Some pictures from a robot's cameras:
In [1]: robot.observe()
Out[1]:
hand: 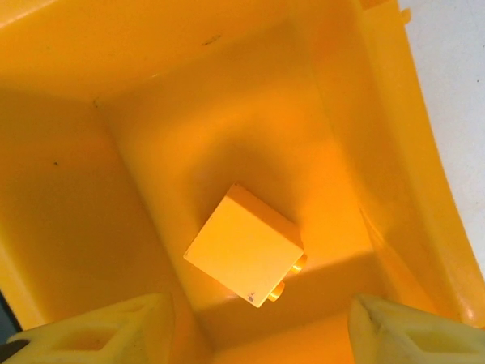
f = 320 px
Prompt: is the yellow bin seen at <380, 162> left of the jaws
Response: Nope

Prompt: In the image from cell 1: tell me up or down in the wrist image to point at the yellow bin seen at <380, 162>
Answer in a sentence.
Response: In the wrist camera image, pointing straight at the yellow bin seen at <380, 162> requires the gripper to move up.

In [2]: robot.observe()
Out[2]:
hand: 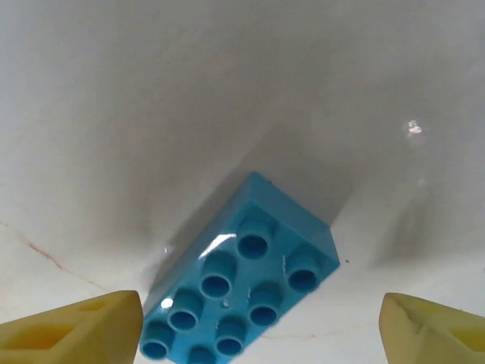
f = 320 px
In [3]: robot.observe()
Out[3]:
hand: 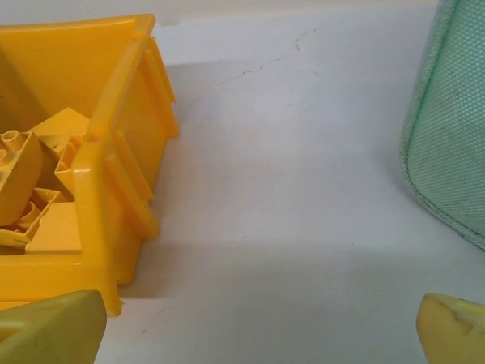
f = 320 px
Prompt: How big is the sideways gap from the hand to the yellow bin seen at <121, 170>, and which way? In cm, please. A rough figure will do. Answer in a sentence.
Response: In the left-right direction, the yellow bin seen at <121, 170> is displaced from the claw by 6 centimetres left.

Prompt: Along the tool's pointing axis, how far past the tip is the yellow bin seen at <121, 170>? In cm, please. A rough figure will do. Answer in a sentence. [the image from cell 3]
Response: The forward distance from the fingertips along the gripper's axis to the yellow bin seen at <121, 170> is 6 centimetres.

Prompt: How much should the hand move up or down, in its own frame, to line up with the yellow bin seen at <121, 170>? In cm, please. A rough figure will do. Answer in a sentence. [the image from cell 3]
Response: Measured in the wrist cam image, the yellow bin seen at <121, 170>'s vertical distance from the end effector's aim line is 2 centimetres up.

